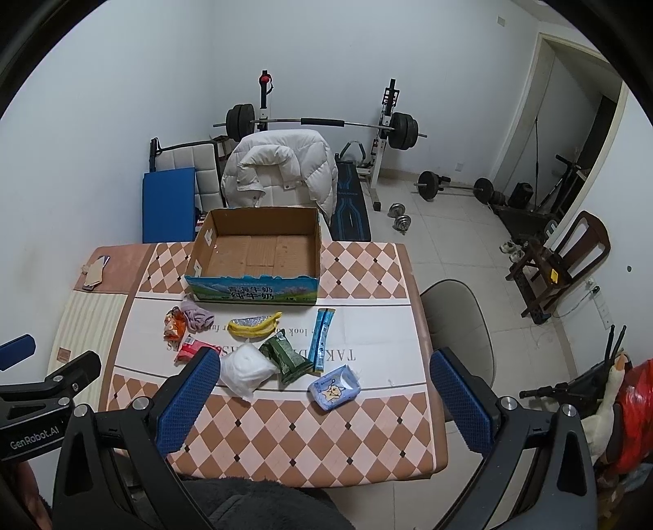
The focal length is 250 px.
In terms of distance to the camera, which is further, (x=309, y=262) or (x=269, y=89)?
(x=269, y=89)

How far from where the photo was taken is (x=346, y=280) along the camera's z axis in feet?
2.339

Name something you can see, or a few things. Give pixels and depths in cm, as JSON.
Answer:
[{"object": "light blue tissue pack", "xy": [334, 387], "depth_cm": 50.3}, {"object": "grey chair", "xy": [457, 326], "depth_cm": 56.2}]

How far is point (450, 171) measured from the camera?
2353 mm

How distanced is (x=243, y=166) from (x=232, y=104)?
3.937 ft

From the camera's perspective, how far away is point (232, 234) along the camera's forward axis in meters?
0.770

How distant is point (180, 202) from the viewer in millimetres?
1081

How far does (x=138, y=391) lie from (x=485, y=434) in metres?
0.694

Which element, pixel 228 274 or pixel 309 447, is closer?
pixel 309 447

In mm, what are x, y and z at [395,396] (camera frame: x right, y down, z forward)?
(165, 281, 521)

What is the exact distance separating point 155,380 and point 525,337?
214.3 centimetres

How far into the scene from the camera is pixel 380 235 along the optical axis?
1.891 m

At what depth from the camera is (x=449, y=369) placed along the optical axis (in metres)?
0.095

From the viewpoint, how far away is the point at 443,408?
1.634ft

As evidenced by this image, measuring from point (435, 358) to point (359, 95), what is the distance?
227.7cm

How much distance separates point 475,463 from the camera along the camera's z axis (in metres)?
0.872

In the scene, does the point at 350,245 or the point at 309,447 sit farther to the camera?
the point at 350,245

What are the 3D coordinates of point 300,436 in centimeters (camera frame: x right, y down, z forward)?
(-5.0, 34.3, 45.3)
